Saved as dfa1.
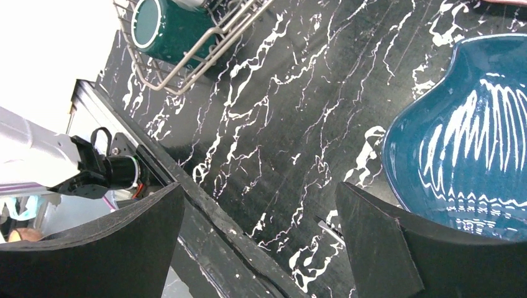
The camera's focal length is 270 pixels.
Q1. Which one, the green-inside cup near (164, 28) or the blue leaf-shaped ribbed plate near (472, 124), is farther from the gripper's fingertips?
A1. green-inside cup

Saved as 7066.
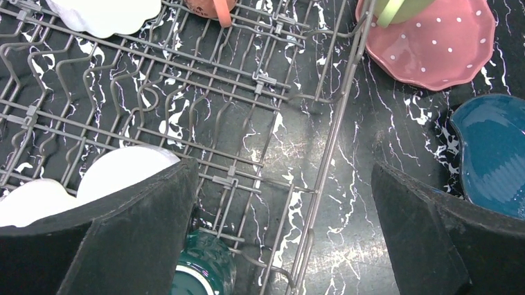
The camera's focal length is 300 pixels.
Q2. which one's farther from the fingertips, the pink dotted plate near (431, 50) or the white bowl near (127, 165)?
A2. pink dotted plate

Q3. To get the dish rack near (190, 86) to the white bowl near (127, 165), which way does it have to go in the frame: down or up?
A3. down

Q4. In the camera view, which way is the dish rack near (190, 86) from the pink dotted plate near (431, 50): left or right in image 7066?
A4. left

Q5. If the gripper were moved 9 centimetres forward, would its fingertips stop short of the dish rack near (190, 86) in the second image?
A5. Yes

